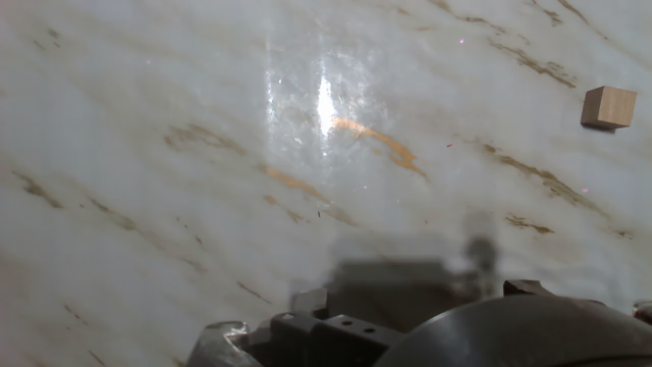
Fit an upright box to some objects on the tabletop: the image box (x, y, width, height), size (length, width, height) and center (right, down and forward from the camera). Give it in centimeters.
wooden cube: [581, 87, 56, 41], [3.2, 3.1, 3.0], [24.8, -6.5, 40.7] cm

